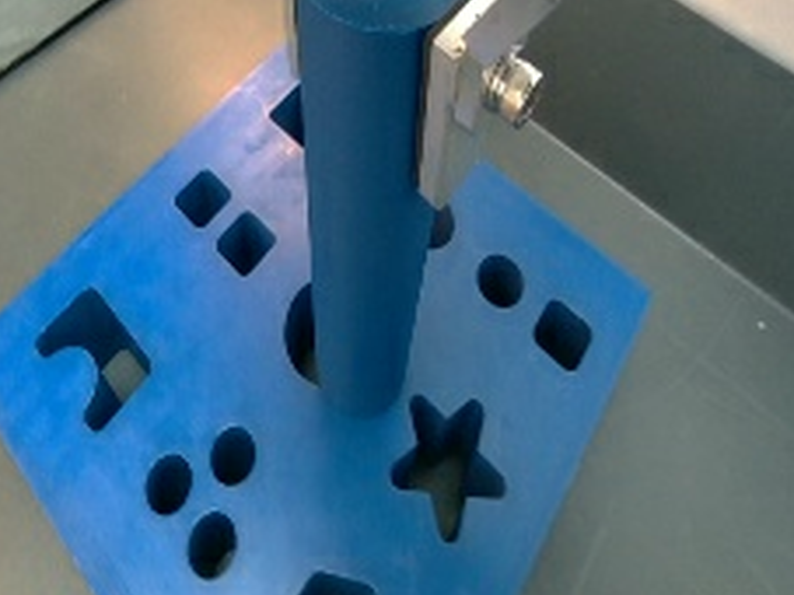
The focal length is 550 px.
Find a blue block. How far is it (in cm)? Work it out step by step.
Position in the image: (148, 390)
Endpoints: (47, 269), (541, 541)
Size in the image = sqrt((541 - 47)^2 + (541 - 269)^2) = 564 px
Physical size ≈ 24.0 cm
Distance from the camera = focal length * physical size / size in the image = 550 * 24.0 / 564 = 23.4 cm
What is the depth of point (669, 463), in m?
0.274
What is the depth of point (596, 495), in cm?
26.8
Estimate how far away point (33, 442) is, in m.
0.227
